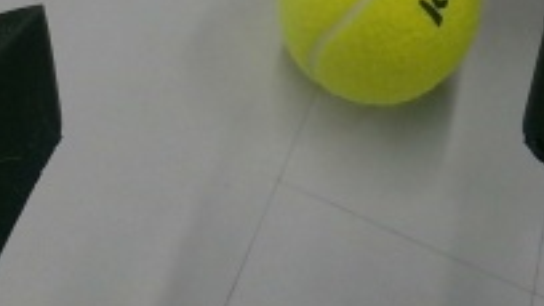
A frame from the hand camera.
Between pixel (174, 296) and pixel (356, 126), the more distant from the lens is pixel (356, 126).
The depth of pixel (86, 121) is eight inches.
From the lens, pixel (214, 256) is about seven inches away.
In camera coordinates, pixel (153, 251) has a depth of seven inches.
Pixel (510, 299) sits eight inches from the camera.
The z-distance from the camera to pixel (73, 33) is eight inches.
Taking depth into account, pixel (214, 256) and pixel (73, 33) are four inches apart.
